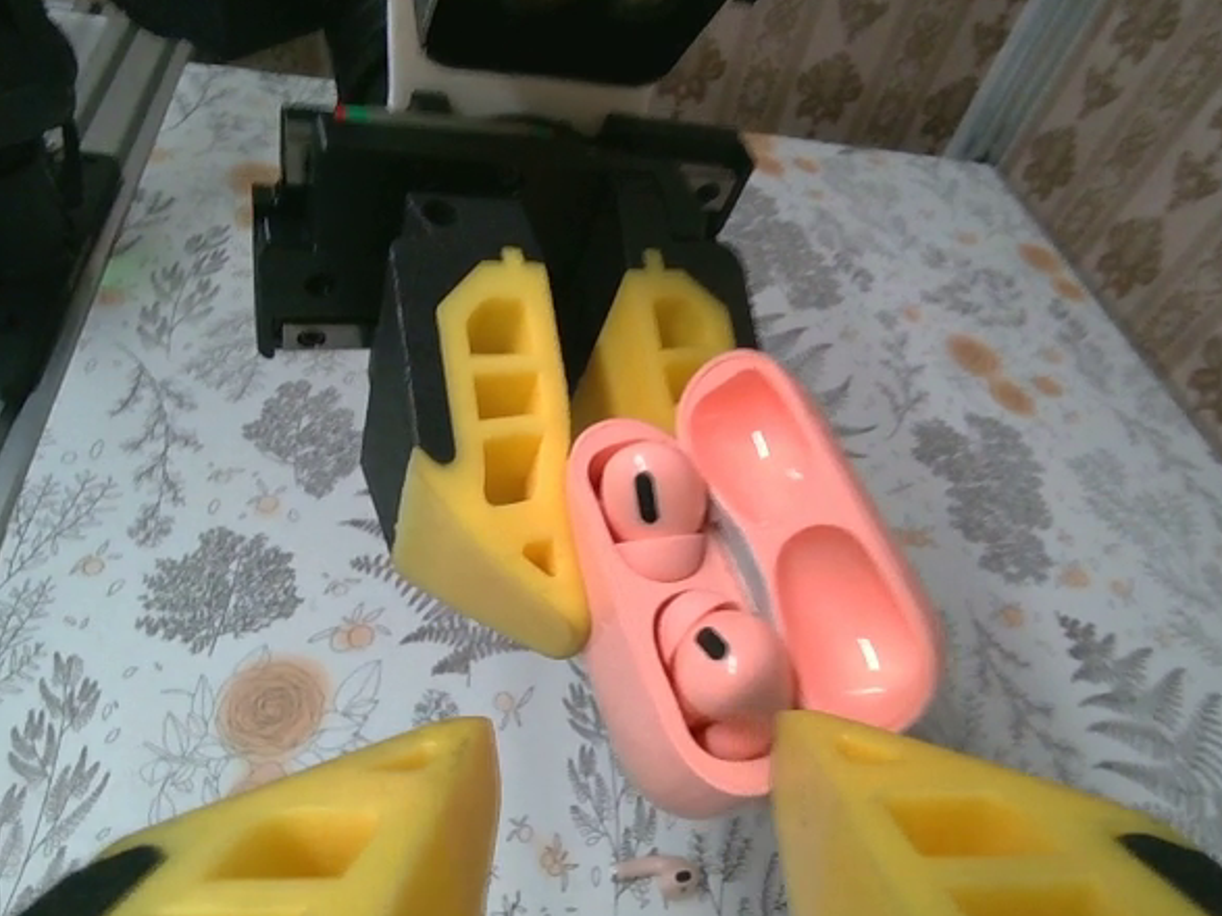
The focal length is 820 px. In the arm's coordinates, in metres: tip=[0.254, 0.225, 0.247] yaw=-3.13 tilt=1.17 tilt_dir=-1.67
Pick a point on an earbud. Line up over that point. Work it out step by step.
Earbud: pixel (650, 490)
Going straight down, the gripper lands: below the picture
Gap right in the picture ≈ 0.002 m
Gap up in the picture ≈ 0.037 m
Picture right, in the arm's axes = (cos(yaw), sin(yaw)) = (cos(-3.13), sin(-3.13)) = (-1.000, -0.012)
Picture up, in the arm's axes = (-sin(yaw), cos(yaw)) = (0.012, -1.000)
Move = gap right * picture right + gap up * picture up = 0.002 * (-1.000, -0.012) + 0.037 * (0.012, -1.000) = (-0.002, -0.037) m
Target = tip + move = (0.254, 0.225) + (-0.002, -0.037) = (0.252, 0.188) m
Length of the move = sqrt((-0.002)^2 + (-0.037)^2) = 0.037 m
Lined up to begin with (within 0.02 m)? 0.037 >= 0.02, so no
